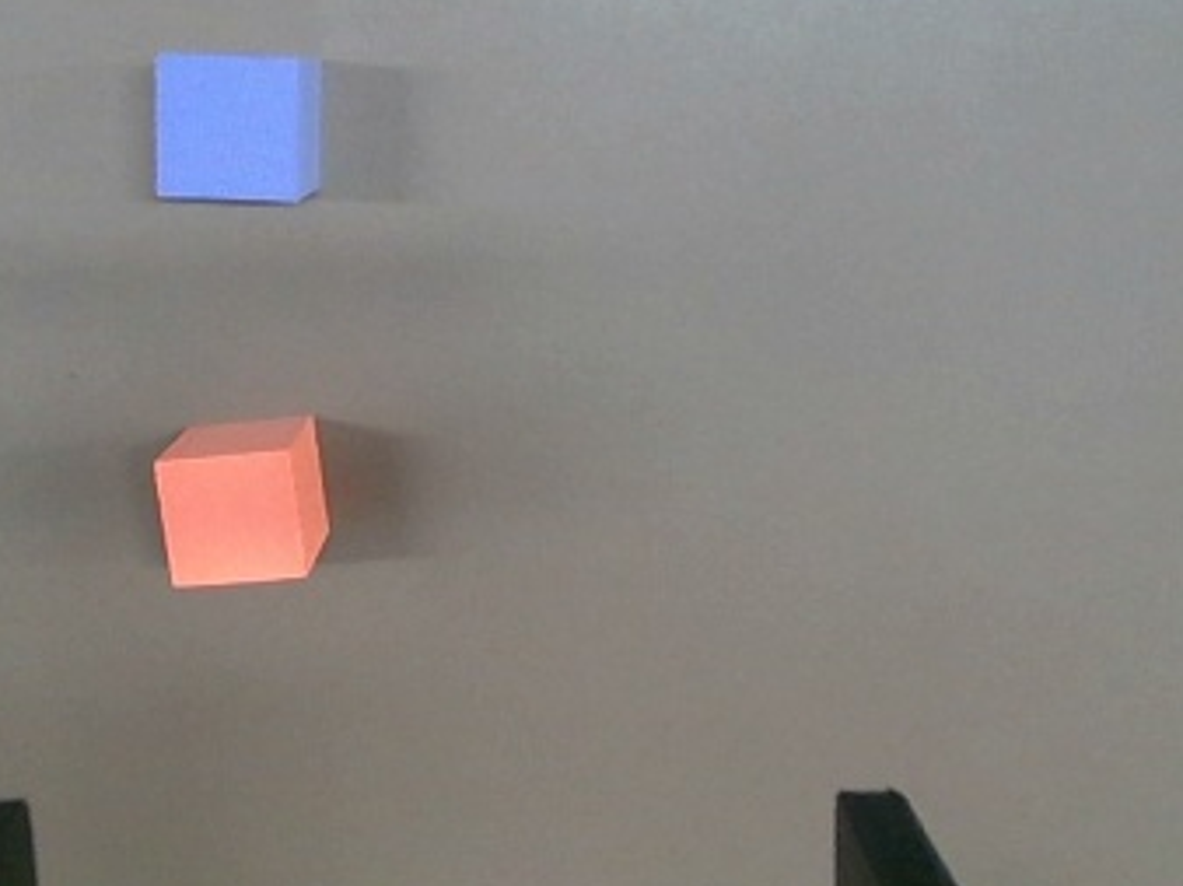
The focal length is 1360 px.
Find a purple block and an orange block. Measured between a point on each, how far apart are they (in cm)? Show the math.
Purple block: at (239, 127), depth ≈ 57.0 cm
Orange block: at (239, 499), depth ≈ 60.2 cm
Offset in the image plane ≈ 16.0 cm
Depth offset = 60.2 - 57.0 = 3.2 cm
Distance = √(offset in the image plane² + depth offset²) = √(16.0² + 3.2²) = 16.3 cm
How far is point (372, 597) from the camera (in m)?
0.677
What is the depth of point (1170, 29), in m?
0.607
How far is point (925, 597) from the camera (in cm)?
66.6
